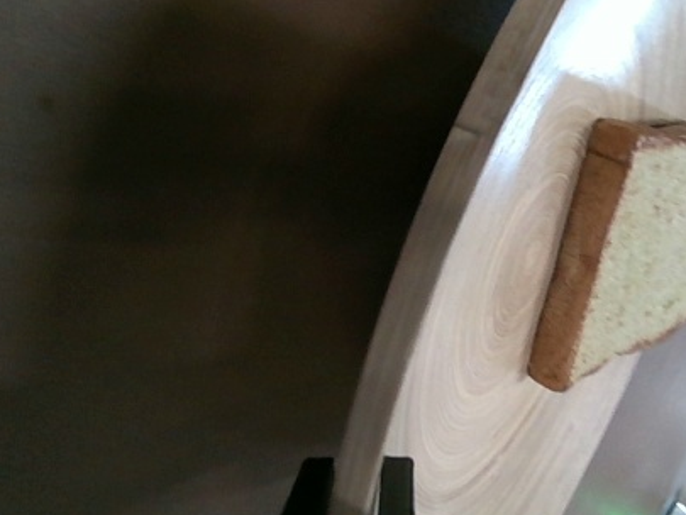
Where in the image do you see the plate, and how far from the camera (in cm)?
(470,359), 22.6 cm

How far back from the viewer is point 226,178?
0.148 metres

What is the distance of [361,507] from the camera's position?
0.129m

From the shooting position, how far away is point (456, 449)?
237 millimetres

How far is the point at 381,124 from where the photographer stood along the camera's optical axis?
178mm

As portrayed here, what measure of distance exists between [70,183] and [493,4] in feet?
0.436

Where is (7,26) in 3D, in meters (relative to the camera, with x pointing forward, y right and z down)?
(0.105, -0.051, -0.036)

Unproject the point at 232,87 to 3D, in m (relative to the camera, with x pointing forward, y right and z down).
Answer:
(0.140, -0.023, -0.036)

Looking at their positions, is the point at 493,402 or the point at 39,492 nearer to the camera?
the point at 39,492

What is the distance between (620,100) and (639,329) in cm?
11.2

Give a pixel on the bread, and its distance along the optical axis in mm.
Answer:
[649, 249], 260 mm

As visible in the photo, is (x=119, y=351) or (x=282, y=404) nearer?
(x=119, y=351)

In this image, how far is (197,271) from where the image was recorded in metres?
0.153

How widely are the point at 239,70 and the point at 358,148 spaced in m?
0.045

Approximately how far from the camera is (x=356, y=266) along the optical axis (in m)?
0.195

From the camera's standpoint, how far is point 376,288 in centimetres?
20.8

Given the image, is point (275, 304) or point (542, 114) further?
point (542, 114)

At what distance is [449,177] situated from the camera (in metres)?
0.125

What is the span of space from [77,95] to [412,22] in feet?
0.296
